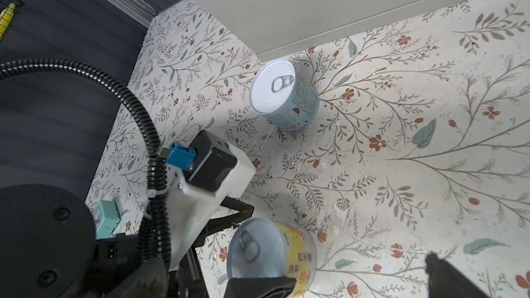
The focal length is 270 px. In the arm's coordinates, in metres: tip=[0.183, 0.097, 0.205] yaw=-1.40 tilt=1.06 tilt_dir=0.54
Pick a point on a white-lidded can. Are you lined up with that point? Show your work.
White-lidded can: pixel (284, 99)
Going straight down, the gripper lands at: (412, 272)
Gap right in the picture ≈ -0.101 m
Gap up in the picture ≈ 0.174 m
Picture right, in the arm's axes = (cos(yaw), sin(yaw)) = (cos(-1.40), sin(-1.40)) = (0.170, -0.985)
Picture up, in the arm's axes = (-sin(yaw), cos(yaw)) = (0.985, 0.170)
Move = gap right × picture right + gap up × picture up = -0.101 × (0.170, -0.985) + 0.174 × (0.985, 0.170) = (0.154, 0.129) m
Goal = tip + move = (0.183, 0.097) + (0.154, 0.129) = (0.337, 0.226) m
Distance to move = √(0.154² + 0.129²) = 0.201 m
Lined up (within 0.02 m)? 0.201 ≥ 0.02, so no
